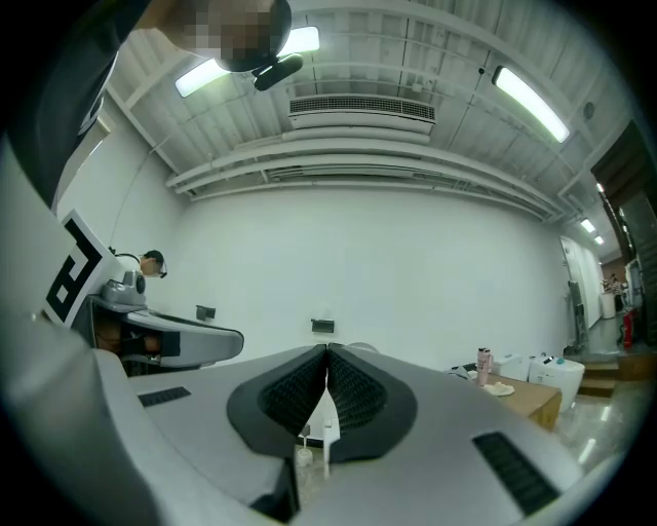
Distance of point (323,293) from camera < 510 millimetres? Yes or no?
no
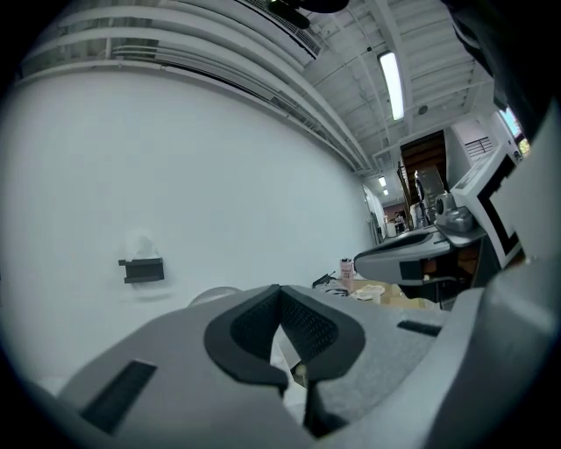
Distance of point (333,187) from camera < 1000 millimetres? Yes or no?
no
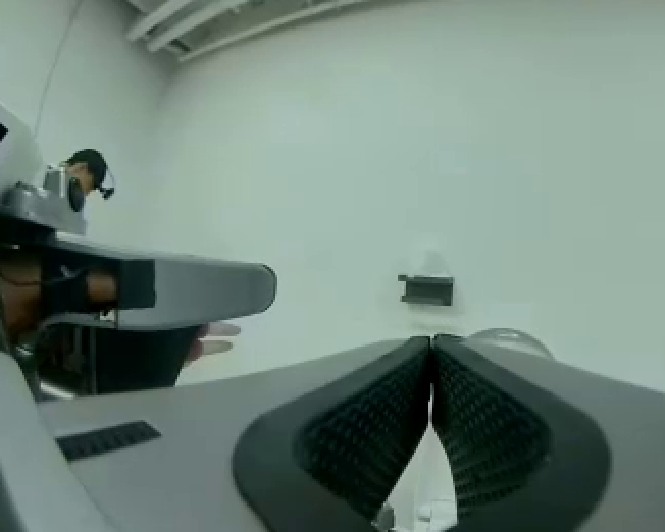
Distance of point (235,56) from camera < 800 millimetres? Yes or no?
no
